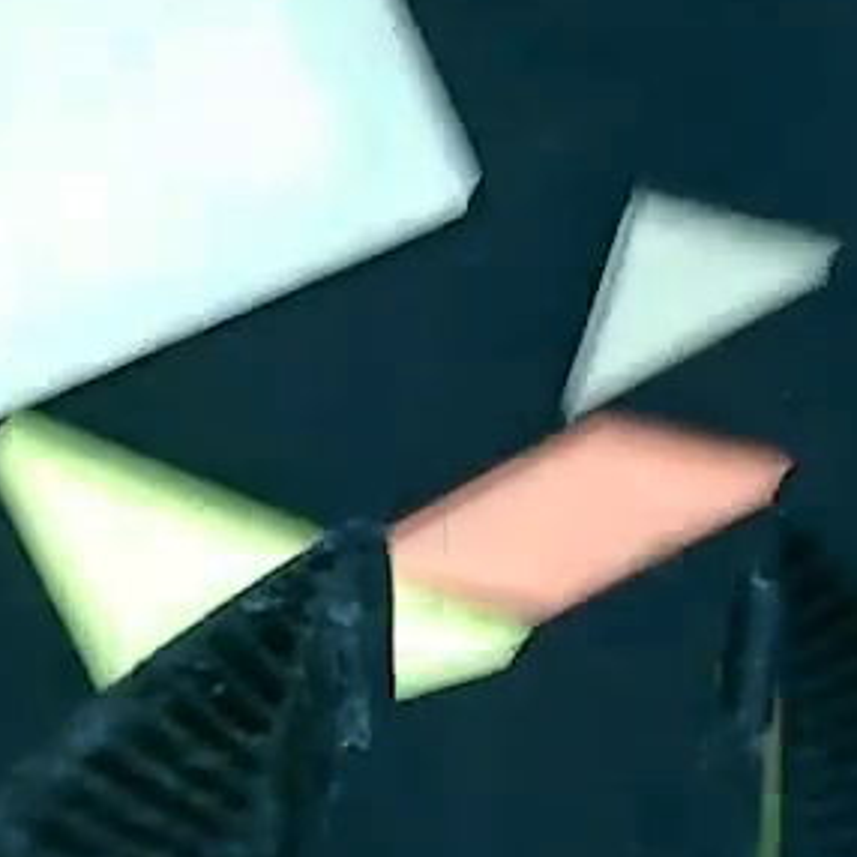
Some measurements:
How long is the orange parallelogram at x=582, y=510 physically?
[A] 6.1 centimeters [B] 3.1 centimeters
A
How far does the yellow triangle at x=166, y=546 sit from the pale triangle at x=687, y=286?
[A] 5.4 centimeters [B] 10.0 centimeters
B
